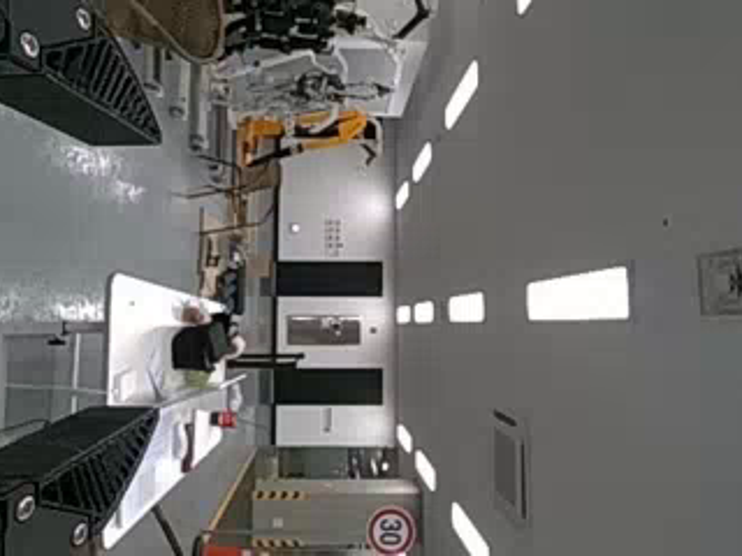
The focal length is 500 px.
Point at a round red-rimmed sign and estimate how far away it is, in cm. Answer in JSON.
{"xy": [390, 522], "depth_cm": 485.6}
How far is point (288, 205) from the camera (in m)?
8.255
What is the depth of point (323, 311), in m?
8.347
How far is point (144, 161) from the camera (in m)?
3.367
